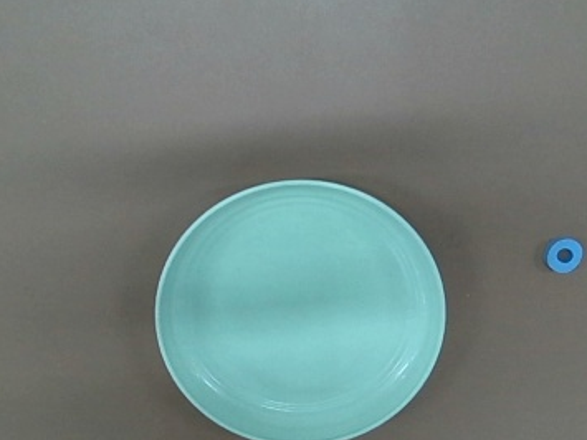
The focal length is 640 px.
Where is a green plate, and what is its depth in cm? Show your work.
Position in the image: (301, 303)
Edges: (156, 313), (443, 313)
Span in pixels = 443 - 156 = 287 px
Actual span ≈ 19.5 cm
Distance = focal length * actual span / span in pixels = 640 * 19.5 / 287 = 43.5 cm
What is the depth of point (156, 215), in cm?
43.9
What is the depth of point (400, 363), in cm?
46.0
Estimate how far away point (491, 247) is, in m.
0.449
